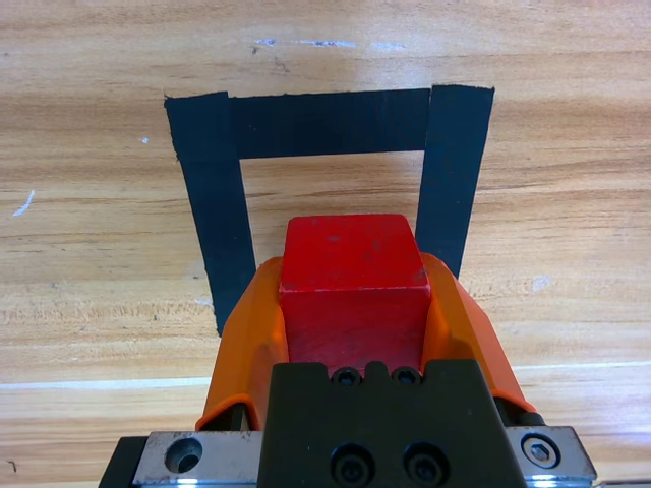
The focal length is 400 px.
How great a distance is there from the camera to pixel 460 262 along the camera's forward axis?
0.522 ft

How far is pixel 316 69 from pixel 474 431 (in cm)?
10.3

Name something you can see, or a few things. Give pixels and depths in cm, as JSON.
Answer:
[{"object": "red cube", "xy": [351, 265], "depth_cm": 11.3}]

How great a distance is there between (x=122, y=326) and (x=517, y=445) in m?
0.160

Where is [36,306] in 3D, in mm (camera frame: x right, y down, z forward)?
(-122, 25, 167)

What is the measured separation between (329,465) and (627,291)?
168mm

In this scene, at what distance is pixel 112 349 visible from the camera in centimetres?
18.2

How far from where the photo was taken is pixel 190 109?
4.93 inches

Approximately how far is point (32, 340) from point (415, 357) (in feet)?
0.555

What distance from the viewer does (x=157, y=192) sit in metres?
0.140

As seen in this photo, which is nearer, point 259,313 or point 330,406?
point 330,406

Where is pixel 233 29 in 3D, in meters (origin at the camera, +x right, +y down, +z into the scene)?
(-0.026, -0.062, 0.113)

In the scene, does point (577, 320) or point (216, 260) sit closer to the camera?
point (216, 260)

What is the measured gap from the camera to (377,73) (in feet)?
0.395

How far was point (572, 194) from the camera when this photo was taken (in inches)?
5.66

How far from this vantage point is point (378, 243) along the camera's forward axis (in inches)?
4.74

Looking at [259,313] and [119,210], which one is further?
[119,210]

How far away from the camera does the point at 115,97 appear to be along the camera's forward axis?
0.123 metres
